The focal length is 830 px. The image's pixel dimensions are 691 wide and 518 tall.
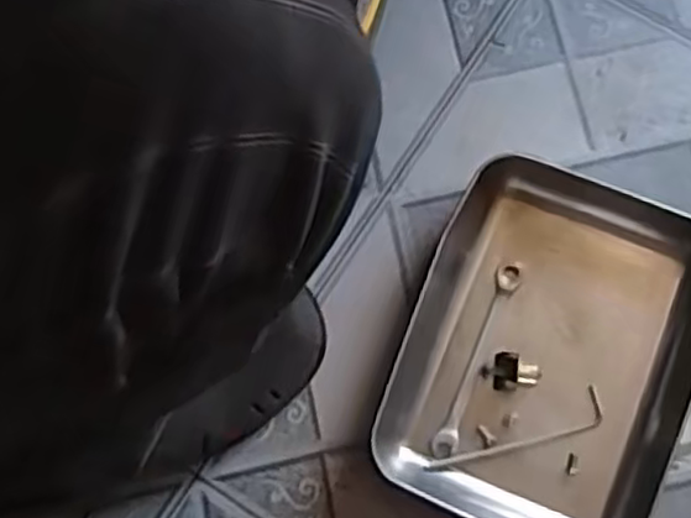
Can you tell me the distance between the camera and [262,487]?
630 millimetres

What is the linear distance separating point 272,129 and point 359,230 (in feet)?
1.378

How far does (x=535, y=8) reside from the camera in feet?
2.231

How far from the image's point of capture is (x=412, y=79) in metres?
0.683

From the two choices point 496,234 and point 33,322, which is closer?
point 33,322

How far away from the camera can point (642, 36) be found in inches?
26.10

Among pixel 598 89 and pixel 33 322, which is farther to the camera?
pixel 598 89

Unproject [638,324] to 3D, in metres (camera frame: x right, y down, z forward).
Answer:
(0.223, 0.050, 0.612)

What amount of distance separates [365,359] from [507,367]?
0.107 meters

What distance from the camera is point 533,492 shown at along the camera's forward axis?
0.599 metres

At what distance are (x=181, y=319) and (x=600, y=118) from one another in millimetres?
475

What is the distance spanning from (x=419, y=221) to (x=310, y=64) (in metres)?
0.417

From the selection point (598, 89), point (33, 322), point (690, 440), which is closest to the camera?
point (33, 322)

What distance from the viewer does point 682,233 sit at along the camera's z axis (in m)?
0.593

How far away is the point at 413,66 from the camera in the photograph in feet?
2.245

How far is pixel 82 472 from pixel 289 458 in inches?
5.79

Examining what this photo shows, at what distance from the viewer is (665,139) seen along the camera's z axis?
0.643m

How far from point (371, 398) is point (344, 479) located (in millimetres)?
60

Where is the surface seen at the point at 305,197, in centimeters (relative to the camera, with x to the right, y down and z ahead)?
(-1.1, -2.0, 26.1)

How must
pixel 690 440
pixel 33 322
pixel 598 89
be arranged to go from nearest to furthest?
pixel 33 322 → pixel 690 440 → pixel 598 89

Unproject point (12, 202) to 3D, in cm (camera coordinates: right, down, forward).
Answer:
(-8.7, -1.6, 23.5)

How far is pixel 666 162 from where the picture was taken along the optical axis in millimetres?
639
